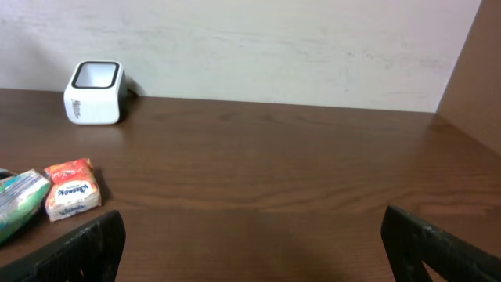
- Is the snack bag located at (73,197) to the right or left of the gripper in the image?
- Left
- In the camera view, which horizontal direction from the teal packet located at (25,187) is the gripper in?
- Right
